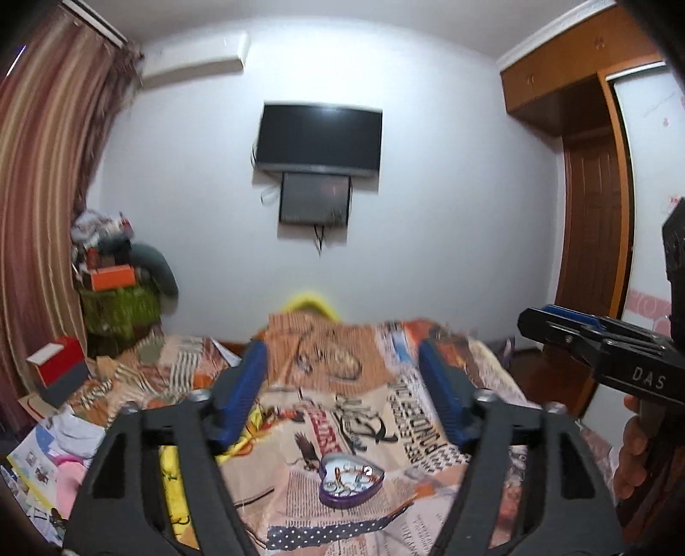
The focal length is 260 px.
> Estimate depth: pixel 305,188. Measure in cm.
144 cm
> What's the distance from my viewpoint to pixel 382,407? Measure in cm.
51 cm
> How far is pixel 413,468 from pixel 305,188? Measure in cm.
141 cm
